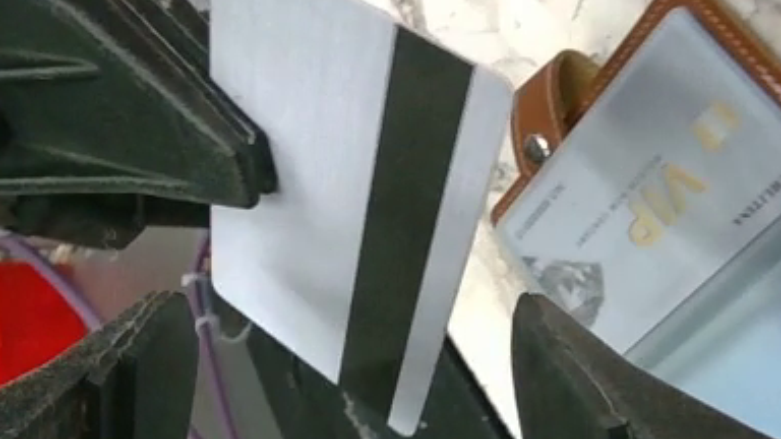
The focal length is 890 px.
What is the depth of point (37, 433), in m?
0.086
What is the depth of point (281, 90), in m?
0.138
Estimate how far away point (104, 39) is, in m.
0.148
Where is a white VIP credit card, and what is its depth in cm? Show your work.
Position in the image: (678, 171)
Endpoints: (582, 118), (721, 269)
Span in the image = √((721 - 582)² + (269 - 118)²) = 205 px
Real span ≈ 5.7 cm
Distance from the camera = focal length × real span / span in the image = 890 × 5.7 / 205 = 24.7 cm
